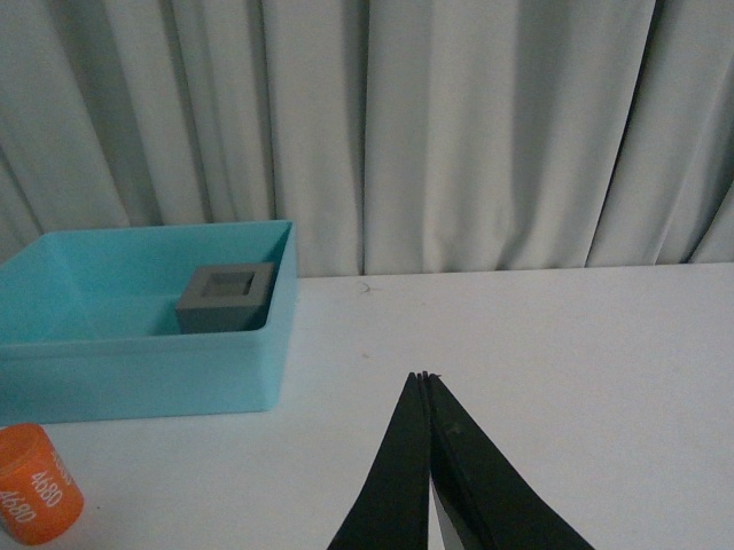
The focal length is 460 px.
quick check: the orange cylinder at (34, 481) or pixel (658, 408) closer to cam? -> The orange cylinder at (34, 481).
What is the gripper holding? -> Nothing
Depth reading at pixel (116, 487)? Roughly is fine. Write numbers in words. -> Fifteen inches.
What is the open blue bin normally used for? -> It is normally used for holding or storing items.
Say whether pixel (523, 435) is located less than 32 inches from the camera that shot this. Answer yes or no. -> Yes.
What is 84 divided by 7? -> 84 divided by 7 is 12.
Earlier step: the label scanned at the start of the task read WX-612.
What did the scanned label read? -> WX-612
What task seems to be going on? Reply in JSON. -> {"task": "probably sorting objects into or out of a bin"}
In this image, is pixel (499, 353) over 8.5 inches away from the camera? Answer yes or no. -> Yes.
